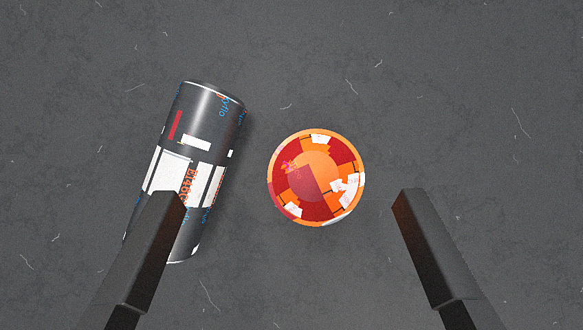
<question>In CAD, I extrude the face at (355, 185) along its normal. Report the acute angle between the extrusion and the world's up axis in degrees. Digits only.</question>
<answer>62</answer>
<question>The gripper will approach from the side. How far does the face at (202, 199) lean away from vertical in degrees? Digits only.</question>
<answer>33</answer>
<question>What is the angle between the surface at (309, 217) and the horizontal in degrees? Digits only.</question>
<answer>62</answer>
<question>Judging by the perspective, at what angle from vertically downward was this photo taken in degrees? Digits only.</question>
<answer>2</answer>
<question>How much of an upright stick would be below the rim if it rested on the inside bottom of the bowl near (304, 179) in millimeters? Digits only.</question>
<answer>20</answer>
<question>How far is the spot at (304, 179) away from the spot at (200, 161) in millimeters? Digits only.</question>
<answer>91</answer>
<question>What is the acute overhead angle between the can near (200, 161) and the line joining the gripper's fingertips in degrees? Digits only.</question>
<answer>70</answer>
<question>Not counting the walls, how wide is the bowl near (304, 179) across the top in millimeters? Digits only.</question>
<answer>74</answer>
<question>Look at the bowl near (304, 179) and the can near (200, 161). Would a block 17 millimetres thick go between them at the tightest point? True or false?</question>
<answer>True.</answer>
